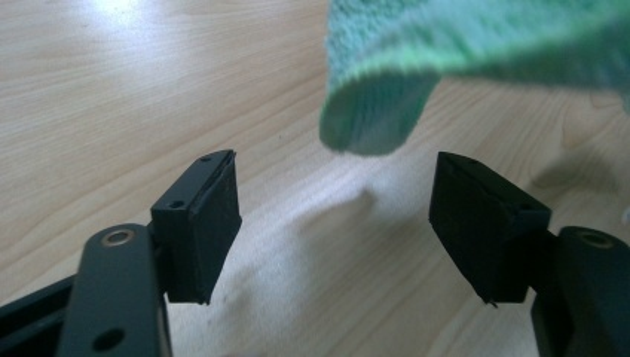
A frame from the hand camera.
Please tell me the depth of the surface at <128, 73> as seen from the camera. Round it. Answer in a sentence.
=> Along the camera's viewing axis, the surface at <128, 73> is 19 centimetres out.
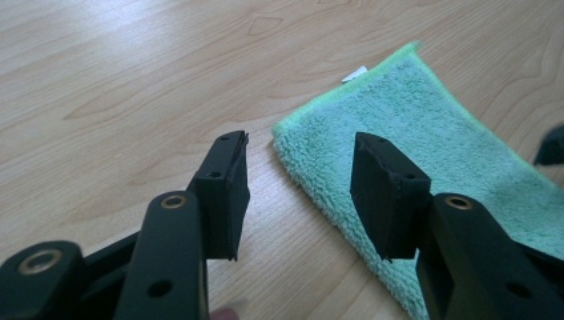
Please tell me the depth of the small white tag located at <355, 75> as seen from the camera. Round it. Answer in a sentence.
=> Along the camera's viewing axis, the small white tag located at <355, 75> is 20 centimetres out.
